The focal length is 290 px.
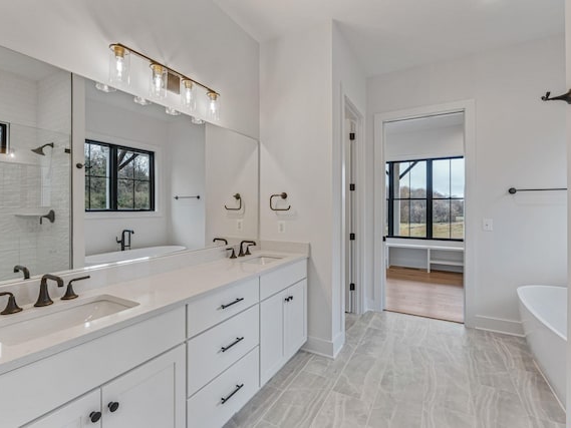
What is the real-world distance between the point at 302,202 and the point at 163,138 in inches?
47.2

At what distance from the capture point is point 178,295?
1.41 metres

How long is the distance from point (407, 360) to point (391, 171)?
4370 mm

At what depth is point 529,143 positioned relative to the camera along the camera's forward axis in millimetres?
2746

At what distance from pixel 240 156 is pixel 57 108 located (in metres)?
1.35

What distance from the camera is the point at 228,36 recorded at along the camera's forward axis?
7.97 ft

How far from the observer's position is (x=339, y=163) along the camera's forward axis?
256cm

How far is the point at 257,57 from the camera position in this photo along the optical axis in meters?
2.75

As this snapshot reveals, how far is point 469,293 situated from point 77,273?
11.0ft

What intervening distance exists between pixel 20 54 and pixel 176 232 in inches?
46.3

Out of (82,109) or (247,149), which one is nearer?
(82,109)

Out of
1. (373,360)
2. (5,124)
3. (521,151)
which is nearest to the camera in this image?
(5,124)

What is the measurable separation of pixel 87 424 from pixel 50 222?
0.92 m

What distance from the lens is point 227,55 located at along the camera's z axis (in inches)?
95.3

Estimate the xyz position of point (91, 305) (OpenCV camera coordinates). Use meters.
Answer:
(-0.91, 0.43, 1.39)

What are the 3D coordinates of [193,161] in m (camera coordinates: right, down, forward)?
(-0.68, -0.38, 2.16)

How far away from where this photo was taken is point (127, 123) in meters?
1.78

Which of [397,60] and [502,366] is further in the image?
[397,60]

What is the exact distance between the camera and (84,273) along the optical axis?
1.51 metres

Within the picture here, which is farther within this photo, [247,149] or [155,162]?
[247,149]

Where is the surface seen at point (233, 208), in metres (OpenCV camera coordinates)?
(-0.45, -0.04, 2.56)

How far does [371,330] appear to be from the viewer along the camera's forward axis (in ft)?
9.57

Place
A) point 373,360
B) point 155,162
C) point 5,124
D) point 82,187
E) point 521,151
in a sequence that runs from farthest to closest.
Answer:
point 521,151, point 373,360, point 155,162, point 82,187, point 5,124
